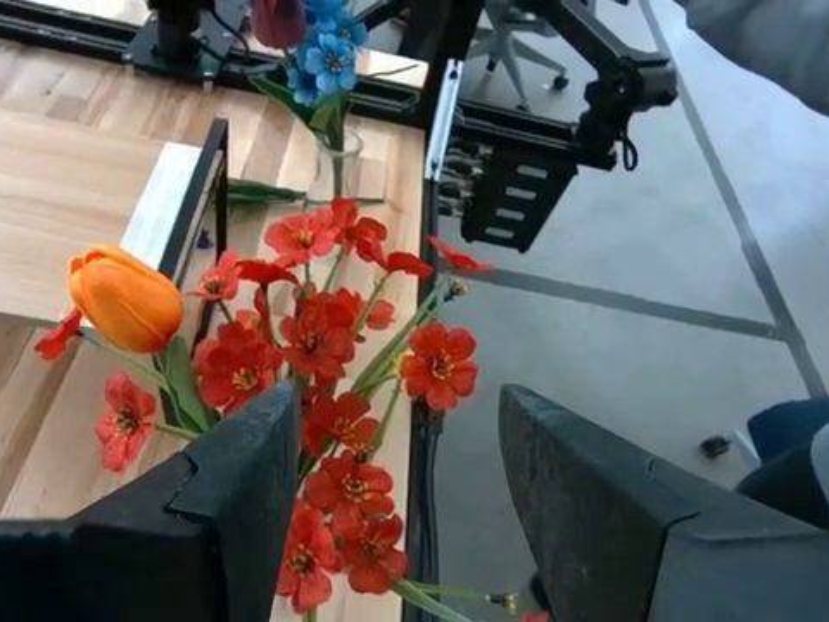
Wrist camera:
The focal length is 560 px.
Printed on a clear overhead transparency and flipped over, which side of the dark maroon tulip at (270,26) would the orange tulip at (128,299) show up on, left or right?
Right.
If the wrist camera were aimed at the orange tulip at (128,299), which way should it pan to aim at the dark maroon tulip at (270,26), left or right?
Right.
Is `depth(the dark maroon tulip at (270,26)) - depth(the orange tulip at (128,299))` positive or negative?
Positive.
